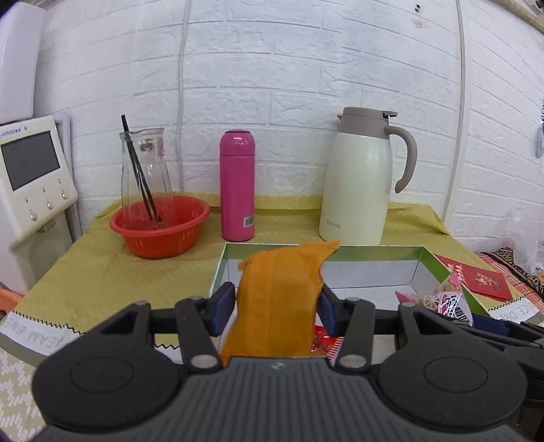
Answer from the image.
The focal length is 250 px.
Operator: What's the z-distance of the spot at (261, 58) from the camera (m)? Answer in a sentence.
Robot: From the lens, the spot at (261, 58) is about 0.423m away.
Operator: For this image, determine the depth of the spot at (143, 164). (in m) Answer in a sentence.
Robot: The depth of the spot at (143, 164) is 0.356m.
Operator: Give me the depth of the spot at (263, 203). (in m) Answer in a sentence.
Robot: The spot at (263, 203) sits 0.536m from the camera.
